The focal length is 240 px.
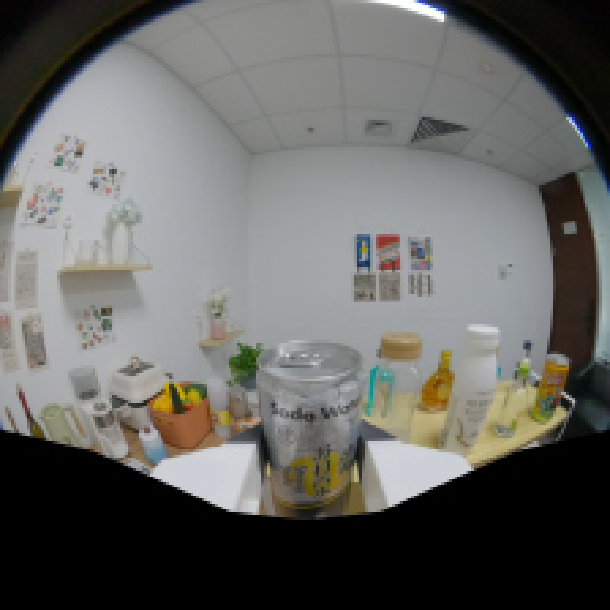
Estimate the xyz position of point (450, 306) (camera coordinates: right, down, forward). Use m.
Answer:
(1.296, -0.003, 1.841)

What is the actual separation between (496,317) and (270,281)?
2231 millimetres

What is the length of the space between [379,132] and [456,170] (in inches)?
34.20

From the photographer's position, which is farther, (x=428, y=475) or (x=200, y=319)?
(x=200, y=319)

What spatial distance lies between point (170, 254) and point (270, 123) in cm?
134.4

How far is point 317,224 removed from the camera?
6.431ft

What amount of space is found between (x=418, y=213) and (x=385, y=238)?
0.398m

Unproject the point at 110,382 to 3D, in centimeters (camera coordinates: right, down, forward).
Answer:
(-75.6, 29.5, 64.7)

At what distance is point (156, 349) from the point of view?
3.132 feet

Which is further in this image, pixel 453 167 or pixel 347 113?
pixel 453 167

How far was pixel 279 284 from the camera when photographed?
81.34 inches

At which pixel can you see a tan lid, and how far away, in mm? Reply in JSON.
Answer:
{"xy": [401, 344], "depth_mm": 187}

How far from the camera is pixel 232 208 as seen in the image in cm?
173.6

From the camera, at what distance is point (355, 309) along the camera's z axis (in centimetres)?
198.0

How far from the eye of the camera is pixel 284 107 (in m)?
1.267

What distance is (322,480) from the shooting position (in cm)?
8.7

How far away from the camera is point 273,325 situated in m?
2.113

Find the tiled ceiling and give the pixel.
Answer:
[347, 88]

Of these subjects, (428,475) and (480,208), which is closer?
(428,475)
